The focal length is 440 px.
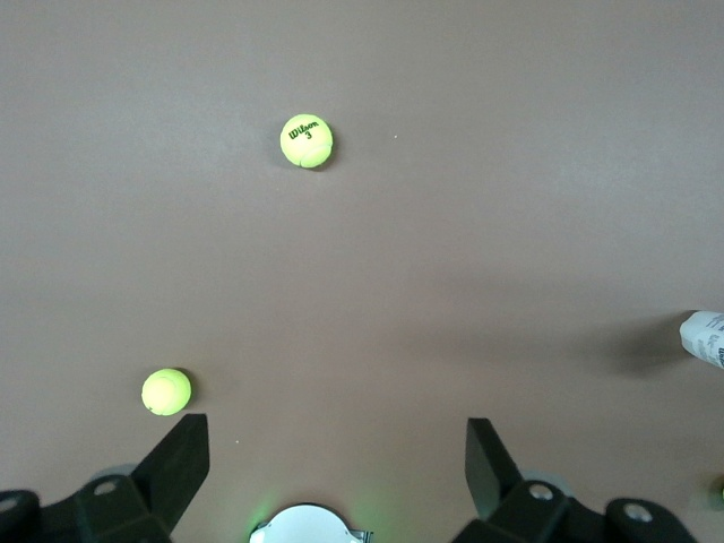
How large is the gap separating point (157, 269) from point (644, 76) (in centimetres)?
74.7

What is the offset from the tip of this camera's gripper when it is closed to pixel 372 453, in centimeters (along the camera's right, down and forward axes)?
(2.2, 22.1, 53.7)

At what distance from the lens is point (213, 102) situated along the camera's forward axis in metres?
0.608

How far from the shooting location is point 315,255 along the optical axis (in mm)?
646

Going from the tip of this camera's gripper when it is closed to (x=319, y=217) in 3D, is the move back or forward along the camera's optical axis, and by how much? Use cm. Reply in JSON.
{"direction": "forward", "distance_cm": 47.2}

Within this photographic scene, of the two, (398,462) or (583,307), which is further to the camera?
(398,462)

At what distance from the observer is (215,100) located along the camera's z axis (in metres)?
0.607

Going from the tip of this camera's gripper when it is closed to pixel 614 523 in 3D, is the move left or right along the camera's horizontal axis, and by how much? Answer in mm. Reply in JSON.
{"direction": "right", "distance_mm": 65}

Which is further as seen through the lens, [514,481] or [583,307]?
[583,307]

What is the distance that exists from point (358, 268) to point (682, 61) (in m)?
0.533

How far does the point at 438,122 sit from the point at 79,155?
511 millimetres

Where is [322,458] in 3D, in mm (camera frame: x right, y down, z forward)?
(-68, 293, 703)

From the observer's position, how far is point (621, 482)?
0.712m

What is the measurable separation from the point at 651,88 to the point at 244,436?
0.789 m

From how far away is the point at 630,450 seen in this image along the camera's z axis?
70.2cm

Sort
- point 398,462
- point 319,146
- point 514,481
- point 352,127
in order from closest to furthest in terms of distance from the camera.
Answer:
point 514,481 < point 319,146 < point 352,127 < point 398,462

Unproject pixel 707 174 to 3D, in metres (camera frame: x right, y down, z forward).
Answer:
(0.494, -0.147, 0.628)

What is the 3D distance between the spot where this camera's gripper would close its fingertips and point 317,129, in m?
0.475

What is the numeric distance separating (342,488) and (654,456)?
0.509m

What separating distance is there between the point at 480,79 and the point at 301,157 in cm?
27.1

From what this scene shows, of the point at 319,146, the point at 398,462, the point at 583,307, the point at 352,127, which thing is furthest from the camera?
the point at 398,462

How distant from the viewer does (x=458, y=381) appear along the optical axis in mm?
680

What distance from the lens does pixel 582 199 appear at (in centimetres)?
63.3

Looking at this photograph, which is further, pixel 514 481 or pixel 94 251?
pixel 94 251

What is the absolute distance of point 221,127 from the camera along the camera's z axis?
0.614 m

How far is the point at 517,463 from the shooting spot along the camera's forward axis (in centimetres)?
70.5

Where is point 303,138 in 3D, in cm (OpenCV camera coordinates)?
(-7.9, -17.6, 56.0)
